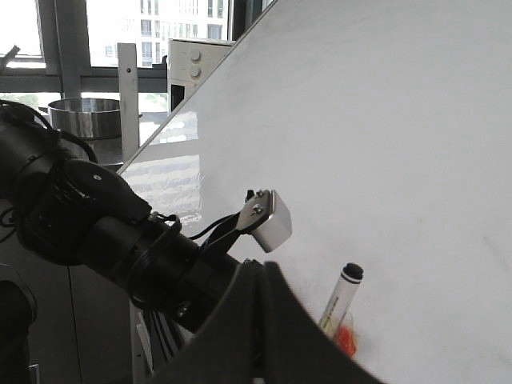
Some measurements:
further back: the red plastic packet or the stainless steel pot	The stainless steel pot.
